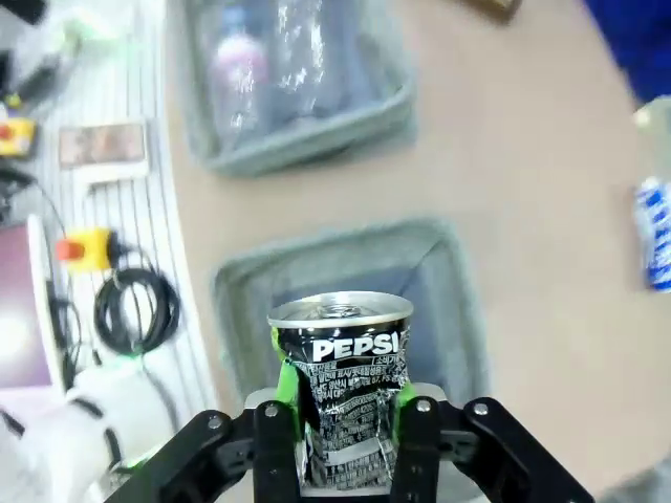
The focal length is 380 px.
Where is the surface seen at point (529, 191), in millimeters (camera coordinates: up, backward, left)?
(74, -374, -214)

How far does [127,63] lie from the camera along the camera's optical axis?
0.58 meters

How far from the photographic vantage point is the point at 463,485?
320 millimetres

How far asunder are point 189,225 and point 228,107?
142mm

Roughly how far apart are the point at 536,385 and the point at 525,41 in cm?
41.7

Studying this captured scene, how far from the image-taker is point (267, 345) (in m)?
0.39

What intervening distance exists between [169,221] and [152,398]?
0.29 meters

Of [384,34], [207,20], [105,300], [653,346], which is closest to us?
[384,34]

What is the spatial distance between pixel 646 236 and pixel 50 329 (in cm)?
94.1

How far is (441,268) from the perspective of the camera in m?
0.37

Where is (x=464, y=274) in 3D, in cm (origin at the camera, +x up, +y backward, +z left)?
(-1.5, -35.5, -12.6)

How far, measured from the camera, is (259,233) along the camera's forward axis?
0.40 metres

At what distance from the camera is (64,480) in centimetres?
31.5

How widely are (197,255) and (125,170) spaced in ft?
0.89

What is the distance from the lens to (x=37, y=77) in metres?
0.57

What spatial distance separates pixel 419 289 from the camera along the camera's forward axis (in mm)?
376

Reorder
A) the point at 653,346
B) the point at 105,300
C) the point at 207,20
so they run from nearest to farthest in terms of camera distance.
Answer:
the point at 653,346 < the point at 207,20 < the point at 105,300

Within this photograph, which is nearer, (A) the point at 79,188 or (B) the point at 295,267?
(B) the point at 295,267

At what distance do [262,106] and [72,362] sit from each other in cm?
57.9

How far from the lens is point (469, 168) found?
382mm

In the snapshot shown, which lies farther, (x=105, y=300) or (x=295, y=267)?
(x=105, y=300)

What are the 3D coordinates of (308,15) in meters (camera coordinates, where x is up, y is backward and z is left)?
(0.303, -0.402, 0.033)

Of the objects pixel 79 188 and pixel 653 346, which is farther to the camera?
pixel 79 188
